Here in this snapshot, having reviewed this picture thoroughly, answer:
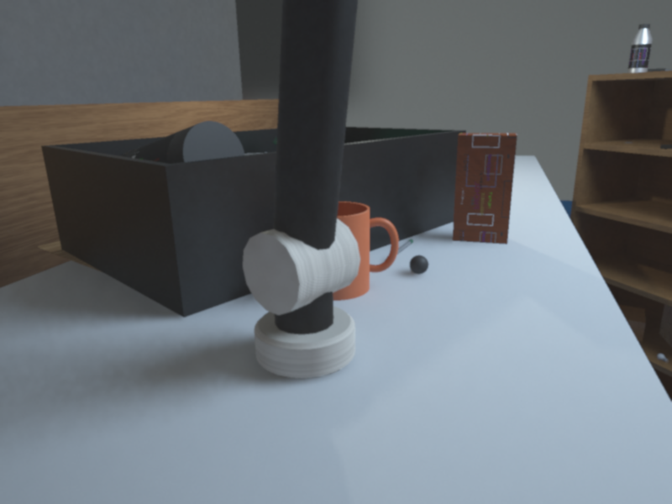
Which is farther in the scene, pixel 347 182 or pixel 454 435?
pixel 347 182

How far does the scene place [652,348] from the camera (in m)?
1.607

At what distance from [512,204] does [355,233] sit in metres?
0.636

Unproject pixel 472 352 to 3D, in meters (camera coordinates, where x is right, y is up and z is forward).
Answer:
(0.130, -0.096, 0.467)

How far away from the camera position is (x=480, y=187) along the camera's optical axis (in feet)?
2.576

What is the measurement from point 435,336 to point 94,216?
488 millimetres

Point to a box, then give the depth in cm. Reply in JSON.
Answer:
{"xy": [484, 186], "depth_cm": 78.3}

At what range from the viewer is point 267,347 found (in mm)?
427

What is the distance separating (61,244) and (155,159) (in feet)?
1.017

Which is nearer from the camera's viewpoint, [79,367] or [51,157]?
[79,367]

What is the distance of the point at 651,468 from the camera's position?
0.319 metres

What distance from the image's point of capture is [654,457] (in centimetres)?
32.9

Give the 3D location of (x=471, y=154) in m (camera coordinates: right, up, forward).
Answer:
(0.215, 0.155, 0.774)

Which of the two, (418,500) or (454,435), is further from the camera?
(454,435)

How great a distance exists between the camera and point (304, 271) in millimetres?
395

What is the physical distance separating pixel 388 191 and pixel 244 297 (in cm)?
30.1

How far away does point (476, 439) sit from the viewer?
13.73 inches

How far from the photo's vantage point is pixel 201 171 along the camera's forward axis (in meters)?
0.531
